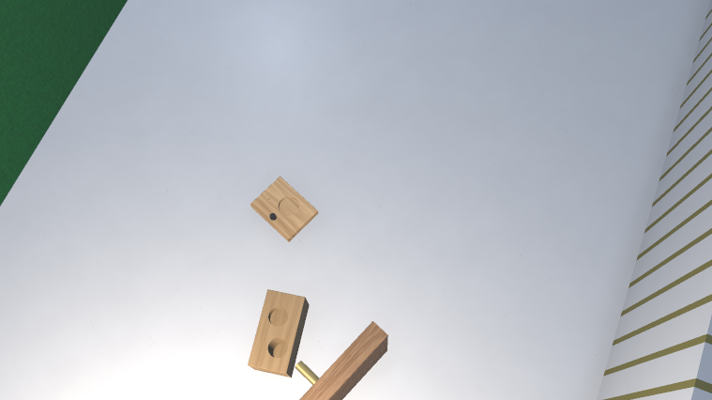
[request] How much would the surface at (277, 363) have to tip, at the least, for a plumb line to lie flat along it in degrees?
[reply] 90°
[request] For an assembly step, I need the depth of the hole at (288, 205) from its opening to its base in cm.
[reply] 0.7 centimetres
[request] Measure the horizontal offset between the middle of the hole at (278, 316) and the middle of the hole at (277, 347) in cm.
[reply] 4.5 centimetres
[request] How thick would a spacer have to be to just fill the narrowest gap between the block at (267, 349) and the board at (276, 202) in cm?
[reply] 9.2 centimetres
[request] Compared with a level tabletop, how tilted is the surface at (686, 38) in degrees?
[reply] 0°
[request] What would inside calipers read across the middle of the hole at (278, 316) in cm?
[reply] 2.9 centimetres
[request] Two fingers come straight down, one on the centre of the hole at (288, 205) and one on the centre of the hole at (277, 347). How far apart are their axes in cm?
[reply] 23.2 centimetres
